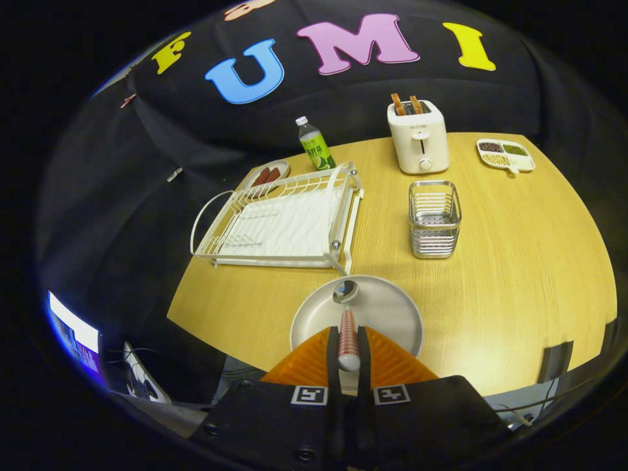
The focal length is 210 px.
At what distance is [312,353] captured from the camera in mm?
101

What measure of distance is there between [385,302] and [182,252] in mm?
1048

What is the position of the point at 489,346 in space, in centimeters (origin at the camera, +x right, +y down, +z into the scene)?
(22.4, 17.0, 17.2)

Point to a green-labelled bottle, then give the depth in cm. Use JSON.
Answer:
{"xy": [315, 144], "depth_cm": 52.6}

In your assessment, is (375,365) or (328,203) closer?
(375,365)

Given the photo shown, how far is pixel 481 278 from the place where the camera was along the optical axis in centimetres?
24.3

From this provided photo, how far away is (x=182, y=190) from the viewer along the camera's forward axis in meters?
0.969

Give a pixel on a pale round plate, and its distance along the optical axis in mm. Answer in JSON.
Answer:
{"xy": [383, 314], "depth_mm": 282}

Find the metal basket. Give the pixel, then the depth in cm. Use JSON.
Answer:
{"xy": [434, 218], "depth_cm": 34.2}

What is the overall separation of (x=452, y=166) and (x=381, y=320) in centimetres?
44.8

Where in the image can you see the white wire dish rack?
(282, 222)

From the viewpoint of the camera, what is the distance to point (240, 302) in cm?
44.2

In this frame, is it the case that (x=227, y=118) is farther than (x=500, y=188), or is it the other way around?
(x=227, y=118)

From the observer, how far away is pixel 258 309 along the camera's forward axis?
0.405m

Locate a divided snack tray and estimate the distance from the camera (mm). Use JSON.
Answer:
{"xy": [505, 155], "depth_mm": 343}

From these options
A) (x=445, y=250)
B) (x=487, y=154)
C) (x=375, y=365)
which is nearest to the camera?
(x=375, y=365)

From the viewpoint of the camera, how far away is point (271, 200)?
0.630m

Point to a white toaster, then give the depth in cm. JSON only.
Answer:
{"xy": [418, 136], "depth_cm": 35.7}

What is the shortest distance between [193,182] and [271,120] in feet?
1.903

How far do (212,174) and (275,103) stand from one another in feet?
1.920

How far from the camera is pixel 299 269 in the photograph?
426 millimetres

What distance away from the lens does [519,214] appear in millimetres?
264

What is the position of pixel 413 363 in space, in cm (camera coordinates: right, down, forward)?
(4.6, 7.2, 7.8)
